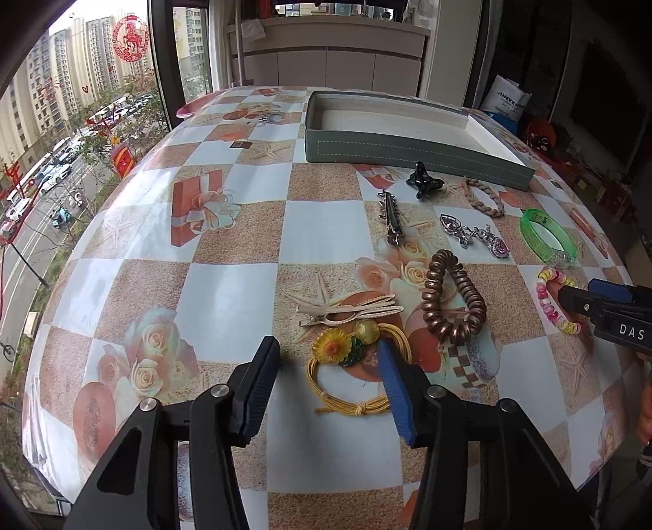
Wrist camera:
- viewer distance to point 540,251: 0.173 m
- farther one between point 257,146 and point 434,219: point 257,146
- estimated depth of point 290,327: 0.135 m
- sensor-to-point 239,450 distance: 0.093 m
- depth of point 157,327: 0.125 m
